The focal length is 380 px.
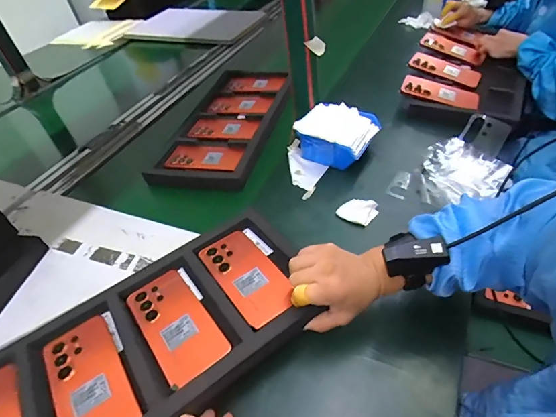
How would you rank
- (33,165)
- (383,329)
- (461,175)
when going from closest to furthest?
(383,329)
(461,175)
(33,165)

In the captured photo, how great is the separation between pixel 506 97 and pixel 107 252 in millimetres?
860

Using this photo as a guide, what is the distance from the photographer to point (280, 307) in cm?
46.4

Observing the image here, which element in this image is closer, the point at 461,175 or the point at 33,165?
the point at 461,175

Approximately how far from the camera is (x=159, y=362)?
17.50 inches

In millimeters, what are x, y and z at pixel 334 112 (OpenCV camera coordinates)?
(113, -190, 745)

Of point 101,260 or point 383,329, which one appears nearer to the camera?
point 383,329

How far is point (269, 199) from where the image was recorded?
0.682 metres

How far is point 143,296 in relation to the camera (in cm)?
52.0

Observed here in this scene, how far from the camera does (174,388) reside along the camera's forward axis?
16.42 inches

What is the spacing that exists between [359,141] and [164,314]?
42.3 centimetres

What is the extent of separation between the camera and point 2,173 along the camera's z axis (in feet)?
6.472

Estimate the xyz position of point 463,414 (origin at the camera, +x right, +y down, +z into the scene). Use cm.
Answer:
(27.2, 30.2, 54.1)

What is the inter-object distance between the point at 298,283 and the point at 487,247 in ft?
0.689

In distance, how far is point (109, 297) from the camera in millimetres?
509

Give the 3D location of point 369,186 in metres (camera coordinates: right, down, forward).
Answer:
(0.169, -0.040, 0.684)

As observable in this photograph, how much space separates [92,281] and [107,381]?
7.50 inches

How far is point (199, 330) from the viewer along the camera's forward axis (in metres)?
0.466

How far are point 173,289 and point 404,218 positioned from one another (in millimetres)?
377

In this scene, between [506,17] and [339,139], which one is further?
[506,17]

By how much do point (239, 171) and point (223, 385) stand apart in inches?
16.09

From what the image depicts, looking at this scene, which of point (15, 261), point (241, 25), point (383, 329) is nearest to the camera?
point (383, 329)

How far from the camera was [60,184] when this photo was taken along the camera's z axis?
0.807 metres
